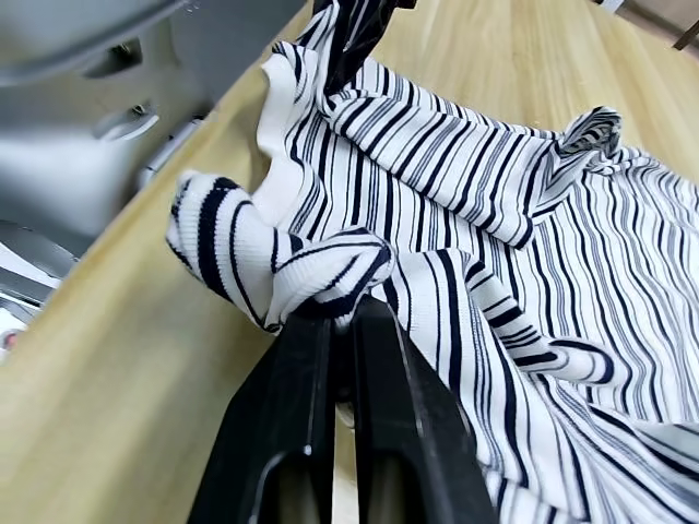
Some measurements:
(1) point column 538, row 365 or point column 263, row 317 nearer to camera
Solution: point column 263, row 317
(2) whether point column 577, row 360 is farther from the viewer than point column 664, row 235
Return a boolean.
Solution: False
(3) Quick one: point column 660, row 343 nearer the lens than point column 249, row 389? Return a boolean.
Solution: False
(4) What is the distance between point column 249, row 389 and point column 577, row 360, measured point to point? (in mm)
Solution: 146
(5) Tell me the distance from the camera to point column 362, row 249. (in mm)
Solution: 80
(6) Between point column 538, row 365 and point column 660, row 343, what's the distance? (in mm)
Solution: 113
